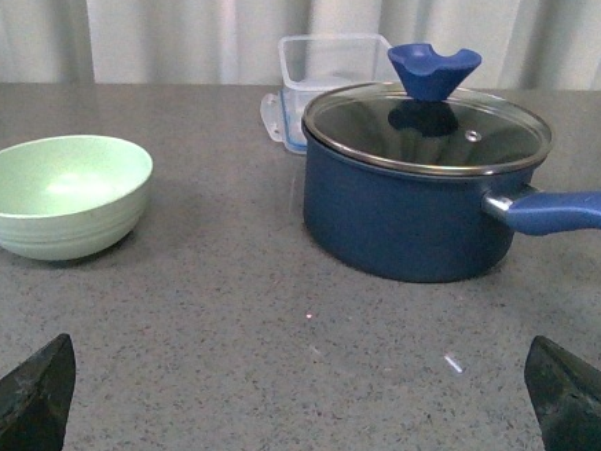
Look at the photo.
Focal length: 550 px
[INFO] true distance the long blue handle seen at <589, 222> to point <333, 138> (centimeters): 15.4
[INFO] true distance point <442, 326> to point <568, 201> (centimeters): 10.2
[INFO] true distance the green bowl seen at <55, 197> to point <592, 448> (centimeters): 42.4
[INFO] true distance point <224, 172> to point <30, 6> (centimeters): 41.1
[INFO] estimated depth of the green bowl seen at <55, 197> (centimeters): 42.9
[INFO] more remote of point <30, 6> and point <442, 326>: point <30, 6>
